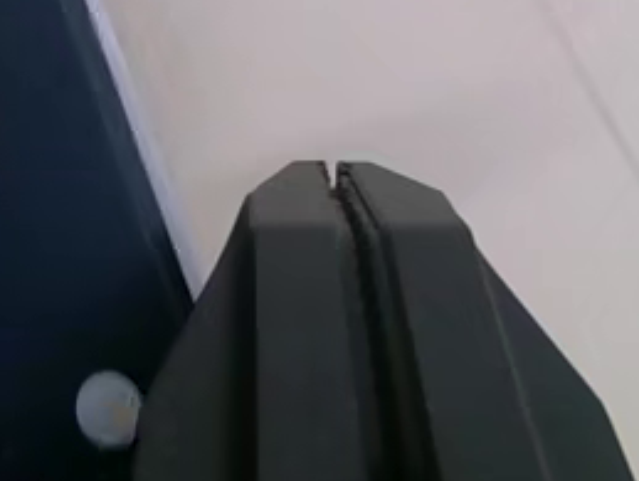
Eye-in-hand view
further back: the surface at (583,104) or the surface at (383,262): the surface at (583,104)
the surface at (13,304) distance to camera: 8.3 cm
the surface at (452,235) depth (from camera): 7.7 cm
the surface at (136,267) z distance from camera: 9.1 cm
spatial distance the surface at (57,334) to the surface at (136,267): 1.0 cm
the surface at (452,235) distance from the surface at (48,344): 3.5 cm
